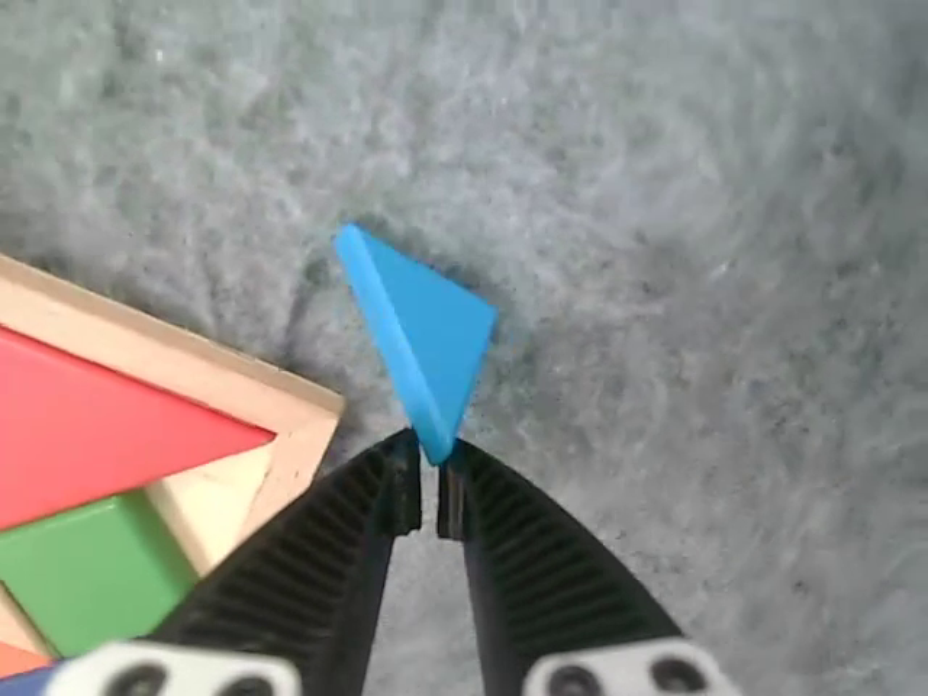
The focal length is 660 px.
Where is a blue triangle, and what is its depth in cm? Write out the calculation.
Position in the image: (421, 332)
Opposite edges: (378, 350), (486, 304)
Apparent size = sqrt((486 - 378)^2 + (350 - 304)^2) = 117 px
Physical size: about 2.3 cm
Depth = focal length * physical size / apparent size = 660 * 2.3 / 117 = 13.0 cm
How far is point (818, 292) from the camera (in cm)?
14.0
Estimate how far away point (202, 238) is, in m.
0.13
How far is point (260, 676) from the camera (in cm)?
7.2
